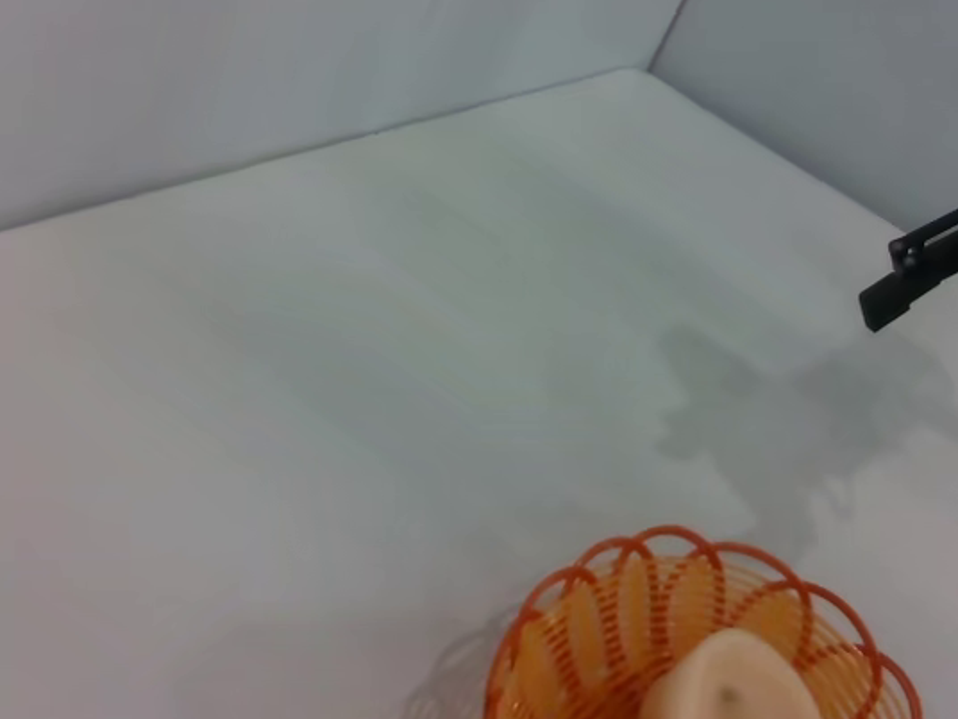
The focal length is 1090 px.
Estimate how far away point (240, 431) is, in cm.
42.9
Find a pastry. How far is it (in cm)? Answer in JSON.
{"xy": [728, 709], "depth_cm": 34.0}
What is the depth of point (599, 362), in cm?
56.6
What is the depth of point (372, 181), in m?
0.624
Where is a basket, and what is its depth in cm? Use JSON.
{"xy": [578, 651], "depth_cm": 36.7}
